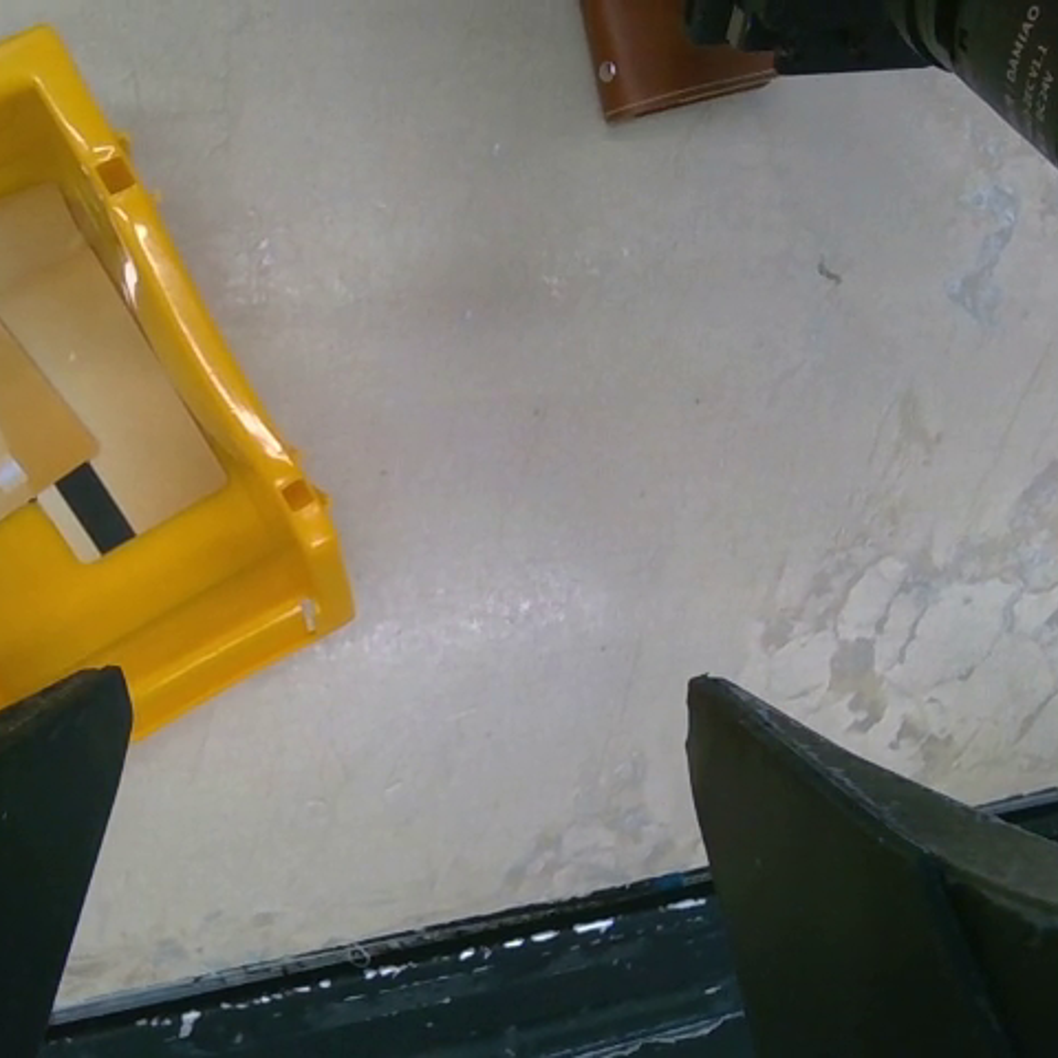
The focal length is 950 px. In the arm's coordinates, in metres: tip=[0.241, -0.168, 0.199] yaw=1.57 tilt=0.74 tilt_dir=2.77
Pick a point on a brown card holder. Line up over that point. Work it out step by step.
Brown card holder: pixel (655, 76)
Going straight down, the gripper lands at: (255, 526)
Offset right in the image ≈ 0.137 m
Offset up in the image ≈ 0.151 m
Image right, in the arm's axes = (cos(yaw), sin(yaw)) = (cos(1.57), sin(1.57)) = (0.001, 1.000)
Image up, in the arm's axes = (-sin(yaw), cos(yaw)) = (-1.000, 0.001)
Move = offset right × image right + offset up × image up = 0.137 × (0.001, 1.000) + 0.151 × (-1.000, 0.001) = (-0.151, 0.137) m
New position = tip + move = (0.241, -0.168) + (-0.151, 0.137) = (0.090, -0.031) m
Length of the move = √((-0.151)² + 0.137²) = 0.204 m
Lined up already (within 0.02 m)? 0.204 ≥ 0.02, so no
